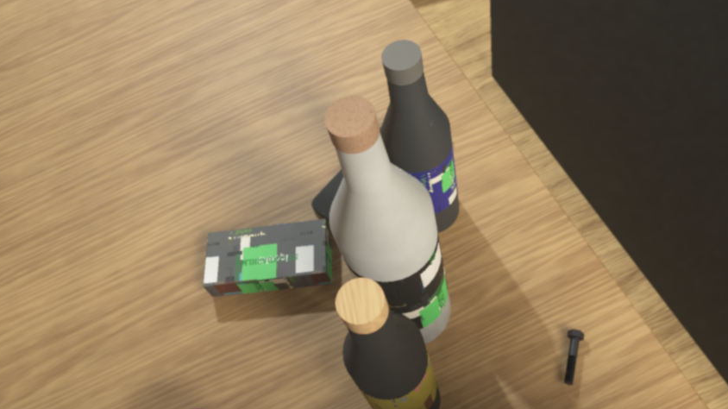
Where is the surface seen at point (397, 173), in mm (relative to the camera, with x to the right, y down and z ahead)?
(22, -21, 450)

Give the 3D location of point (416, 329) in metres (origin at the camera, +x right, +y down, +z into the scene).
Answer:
(0.037, 0.089, 0.483)

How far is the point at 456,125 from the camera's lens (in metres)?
0.744

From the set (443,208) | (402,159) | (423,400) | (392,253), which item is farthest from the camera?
(443,208)

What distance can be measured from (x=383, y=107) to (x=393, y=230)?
0.344 m

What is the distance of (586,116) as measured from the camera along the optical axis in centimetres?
127.7

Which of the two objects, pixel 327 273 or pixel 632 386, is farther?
pixel 327 273

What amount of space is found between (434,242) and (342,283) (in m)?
0.193

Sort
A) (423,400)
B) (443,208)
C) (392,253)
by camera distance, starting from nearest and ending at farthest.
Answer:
(392,253)
(423,400)
(443,208)

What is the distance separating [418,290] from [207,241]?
0.869 ft

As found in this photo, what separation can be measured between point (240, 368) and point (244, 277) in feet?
0.286

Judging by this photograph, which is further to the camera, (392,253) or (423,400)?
(423,400)

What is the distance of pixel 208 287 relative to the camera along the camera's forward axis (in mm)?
669

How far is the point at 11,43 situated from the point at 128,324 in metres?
0.506

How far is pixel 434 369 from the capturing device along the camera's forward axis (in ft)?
2.010

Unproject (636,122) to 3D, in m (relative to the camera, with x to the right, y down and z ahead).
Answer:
(0.447, -0.135, 1.112)

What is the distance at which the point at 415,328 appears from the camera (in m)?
0.483

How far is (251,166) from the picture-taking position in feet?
2.514

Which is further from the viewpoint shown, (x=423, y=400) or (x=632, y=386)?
(x=632, y=386)

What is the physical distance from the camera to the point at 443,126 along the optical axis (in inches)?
22.18

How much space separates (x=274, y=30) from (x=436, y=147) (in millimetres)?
395

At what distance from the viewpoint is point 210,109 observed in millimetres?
821

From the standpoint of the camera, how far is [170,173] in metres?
0.782
